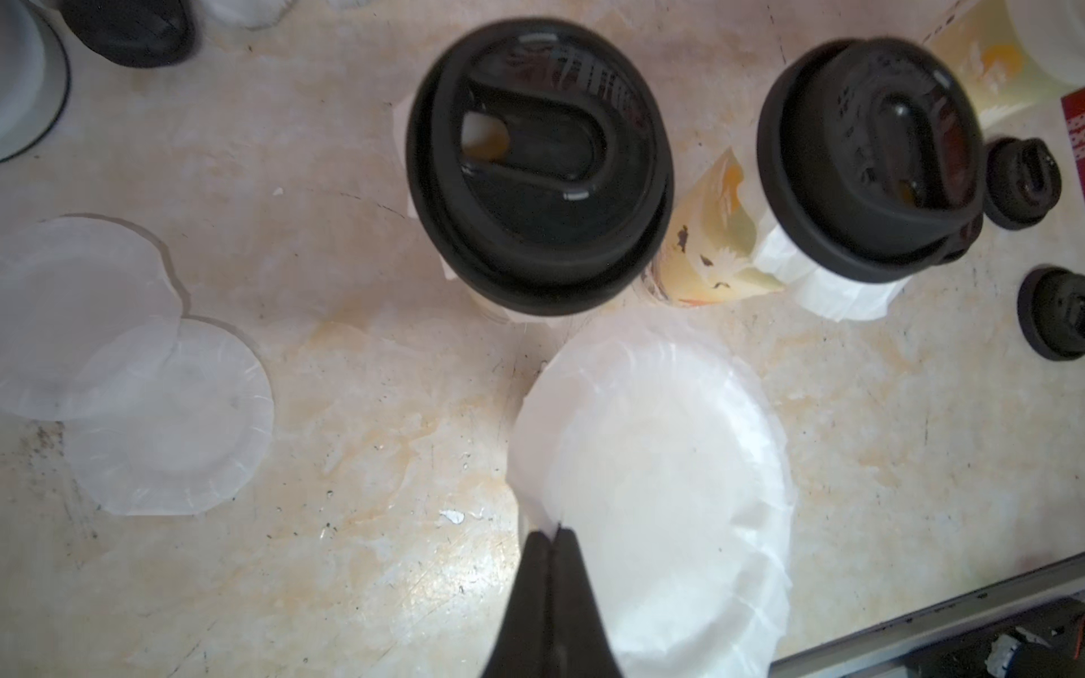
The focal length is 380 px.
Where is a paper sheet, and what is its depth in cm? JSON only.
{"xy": [651, 469], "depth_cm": 9.7}
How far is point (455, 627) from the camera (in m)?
0.264
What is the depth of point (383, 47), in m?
0.293
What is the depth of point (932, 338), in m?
0.361
